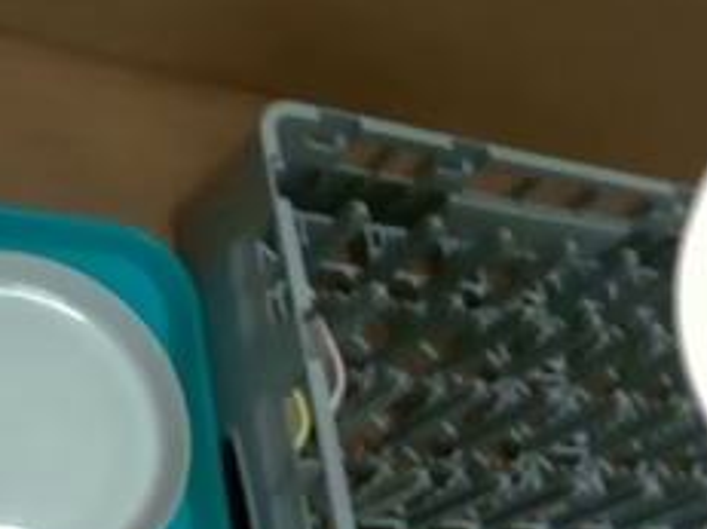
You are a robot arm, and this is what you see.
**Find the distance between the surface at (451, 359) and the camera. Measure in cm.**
The depth is 67.4 centimetres.

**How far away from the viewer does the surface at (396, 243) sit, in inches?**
I'd say 25.7 inches.

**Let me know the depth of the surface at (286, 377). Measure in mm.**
509 millimetres from the camera.

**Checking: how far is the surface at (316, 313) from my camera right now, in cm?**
It's roughly 62.2 centimetres from the lens.

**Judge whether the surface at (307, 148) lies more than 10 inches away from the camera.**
Yes.

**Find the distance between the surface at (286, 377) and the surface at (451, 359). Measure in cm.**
About 19.0 centimetres, straight-line.

